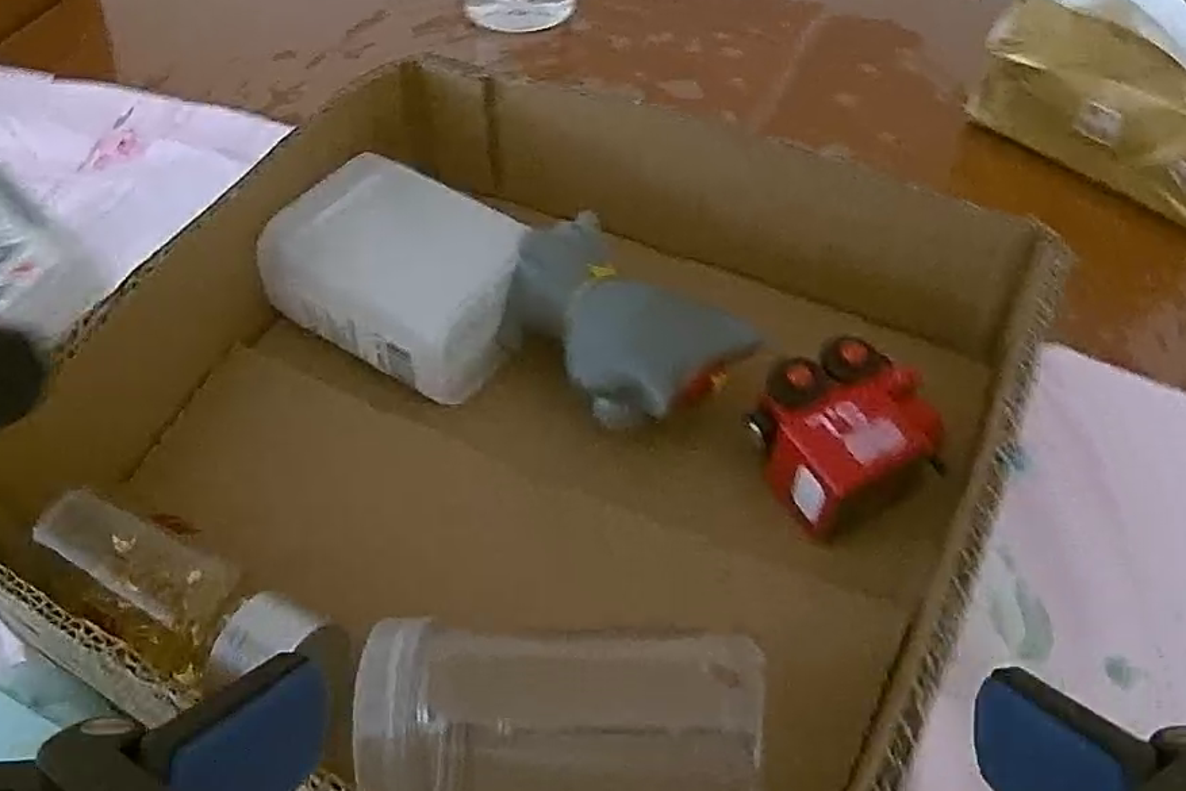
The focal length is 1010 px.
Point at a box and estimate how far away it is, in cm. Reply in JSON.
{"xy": [689, 529], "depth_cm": 29.5}
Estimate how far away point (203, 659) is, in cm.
22.2
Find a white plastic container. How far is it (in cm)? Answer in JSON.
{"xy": [392, 295], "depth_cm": 30.0}
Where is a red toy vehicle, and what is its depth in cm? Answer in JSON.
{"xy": [845, 444], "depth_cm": 27.9}
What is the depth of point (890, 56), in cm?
50.3
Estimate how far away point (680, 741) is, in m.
0.20
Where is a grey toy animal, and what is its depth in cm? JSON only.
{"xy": [622, 336], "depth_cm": 28.7}
